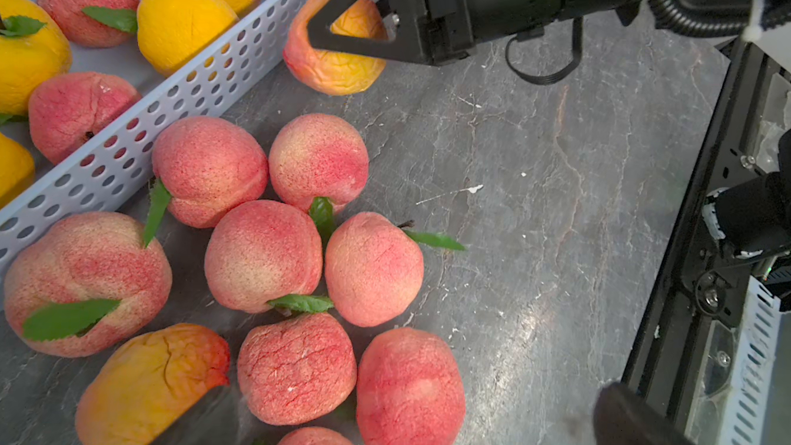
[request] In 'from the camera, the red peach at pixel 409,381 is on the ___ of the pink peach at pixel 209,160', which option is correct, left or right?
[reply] right
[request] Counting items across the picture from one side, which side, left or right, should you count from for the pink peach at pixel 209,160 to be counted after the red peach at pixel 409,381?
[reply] right
